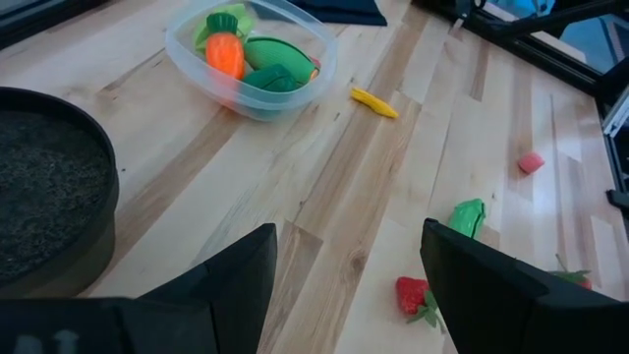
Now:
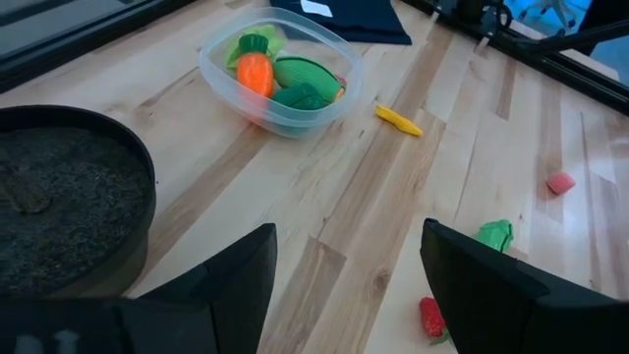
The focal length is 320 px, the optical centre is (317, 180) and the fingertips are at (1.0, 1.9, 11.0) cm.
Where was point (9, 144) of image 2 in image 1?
out of view
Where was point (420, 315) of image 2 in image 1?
[396, 294]
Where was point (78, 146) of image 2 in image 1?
[29, 131]
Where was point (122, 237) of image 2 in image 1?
[82, 226]
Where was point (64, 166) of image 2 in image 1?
[14, 153]
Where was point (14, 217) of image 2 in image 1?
out of view
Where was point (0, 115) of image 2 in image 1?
out of view
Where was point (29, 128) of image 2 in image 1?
out of view
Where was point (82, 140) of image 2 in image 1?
[34, 124]
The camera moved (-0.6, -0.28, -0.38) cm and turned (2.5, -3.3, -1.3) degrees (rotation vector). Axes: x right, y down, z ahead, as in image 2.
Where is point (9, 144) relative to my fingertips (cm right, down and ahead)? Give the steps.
Same point in image 1: out of view, so can't triangulate
Estimated depth ~ 18.8 cm
Right of the camera ~ -18.4 cm
Down from the camera ~ -2.2 cm
From the fingertips = (right, down, depth) - fingertips = (-18.4, -2.2, 18.8) - (1.0, 1.9, 11.0) = (-19.4, -4.1, 7.8) cm
Would closing now pinch that exact spot? no
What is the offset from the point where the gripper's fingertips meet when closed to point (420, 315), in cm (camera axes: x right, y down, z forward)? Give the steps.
Same point in image 1: (396, 294)
Lens distortion: small
Corrected for the turn = (396, 294) rotated by (-2.5, 3.3, 1.3) degrees = (415, 314)
Disparity in x = 415 - 420 = -5 px, too small to triangulate
Estimated depth ~ 28.1 cm
Right of the camera ~ 9.1 cm
Down from the camera ~ 12.0 cm
From the fingertips = (right, down, depth) - fingertips = (9.1, 12.0, 28.1) - (1.0, 1.9, 11.0) = (8.1, 10.1, 17.1) cm
Would closing now pinch that exact spot? no
